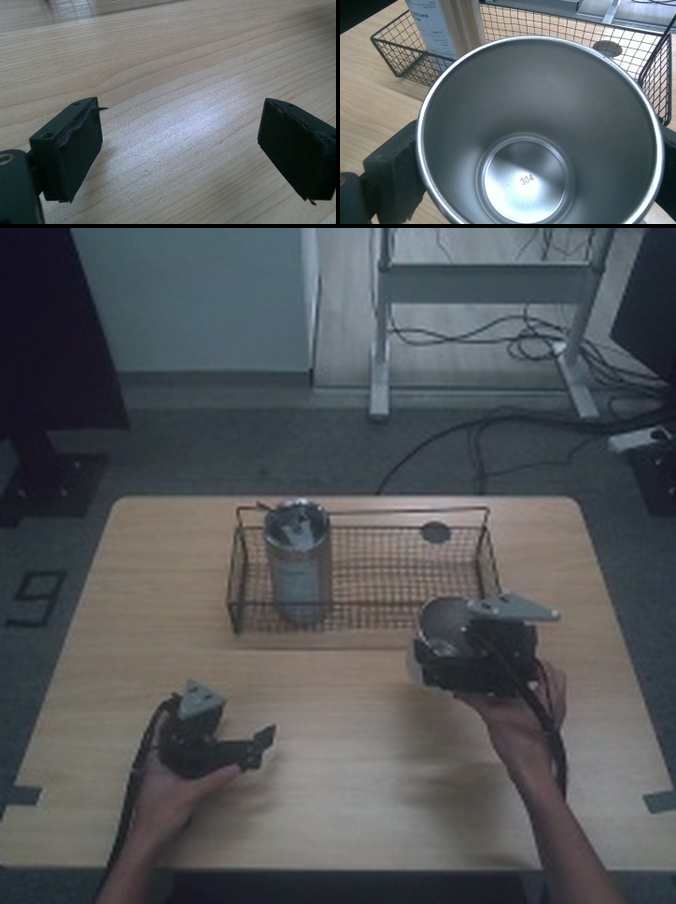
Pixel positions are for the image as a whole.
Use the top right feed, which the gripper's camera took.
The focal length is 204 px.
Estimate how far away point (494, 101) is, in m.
0.095
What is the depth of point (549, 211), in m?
0.097
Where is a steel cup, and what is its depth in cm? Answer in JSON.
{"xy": [540, 135], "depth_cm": 11.4}
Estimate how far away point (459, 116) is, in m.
0.085
